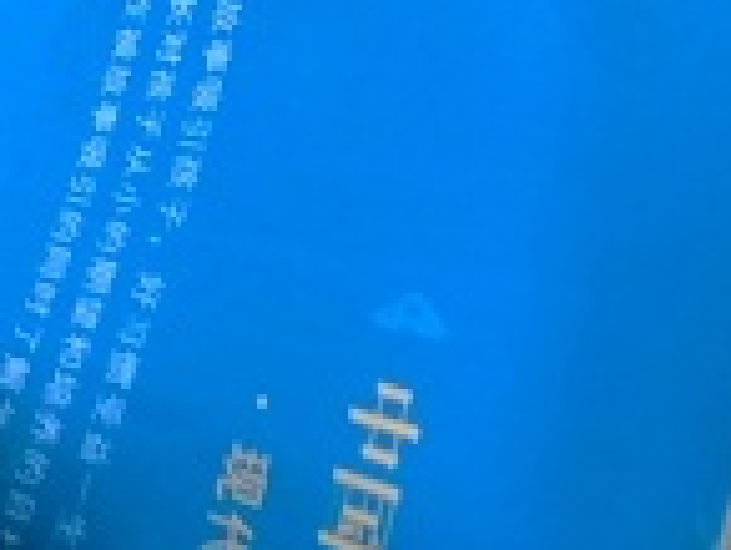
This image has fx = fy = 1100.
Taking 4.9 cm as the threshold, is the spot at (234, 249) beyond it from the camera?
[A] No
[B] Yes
[B] Yes
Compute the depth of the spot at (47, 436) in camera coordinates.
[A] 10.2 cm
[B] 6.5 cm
[A] 10.2 cm
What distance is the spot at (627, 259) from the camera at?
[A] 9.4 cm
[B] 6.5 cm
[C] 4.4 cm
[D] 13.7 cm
[A] 9.4 cm
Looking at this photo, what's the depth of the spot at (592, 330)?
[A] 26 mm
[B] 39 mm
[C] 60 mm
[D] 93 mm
[D] 93 mm
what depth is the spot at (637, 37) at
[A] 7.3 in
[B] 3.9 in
[B] 3.9 in
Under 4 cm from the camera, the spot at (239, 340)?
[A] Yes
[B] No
[B] No
